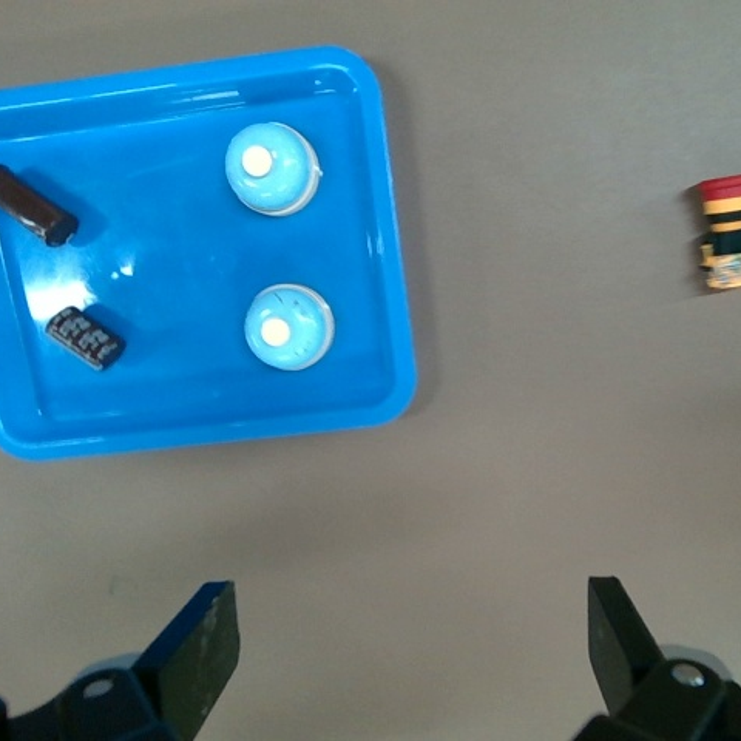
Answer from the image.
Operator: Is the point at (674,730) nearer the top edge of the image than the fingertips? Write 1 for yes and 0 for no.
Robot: 0
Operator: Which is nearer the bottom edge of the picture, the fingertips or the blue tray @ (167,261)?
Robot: the fingertips
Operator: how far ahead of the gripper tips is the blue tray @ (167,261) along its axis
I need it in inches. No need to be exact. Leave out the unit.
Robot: 12
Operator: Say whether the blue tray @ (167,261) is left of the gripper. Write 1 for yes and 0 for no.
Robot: 1
